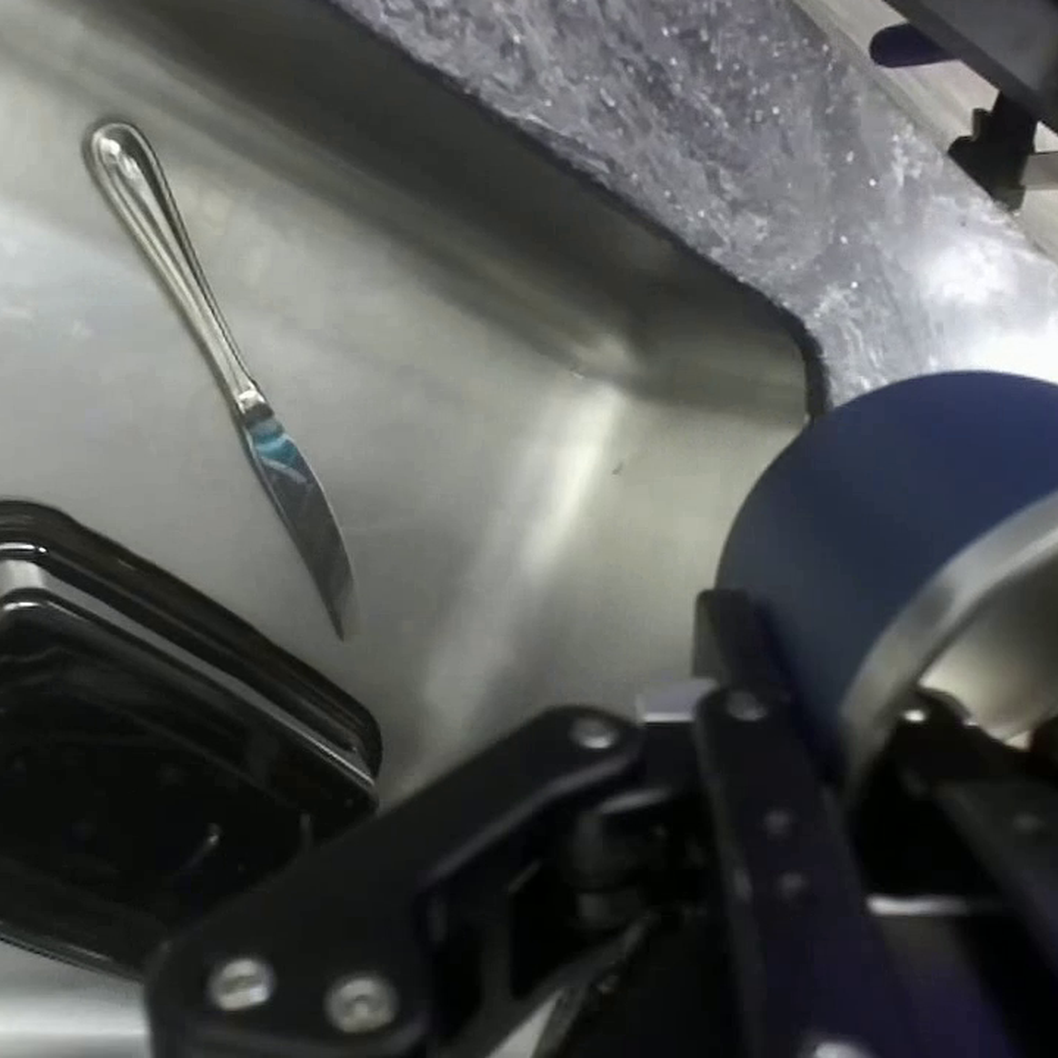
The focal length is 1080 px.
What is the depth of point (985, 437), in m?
0.142
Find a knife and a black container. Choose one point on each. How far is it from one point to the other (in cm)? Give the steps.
Knife: at (225, 347), depth: about 41.9 cm
Black container: at (93, 763), depth: about 39.1 cm
Offset in the image plane: about 16.0 cm
Depth offset = 41.9 - 39.1 = 2.8 cm
Straight-line distance = sqrt(offset in the image plane^2 + depth offset^2) = sqrt(16.0^2 + 2.8^2) = 16.2 cm
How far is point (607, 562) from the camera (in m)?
0.502
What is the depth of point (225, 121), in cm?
39.4
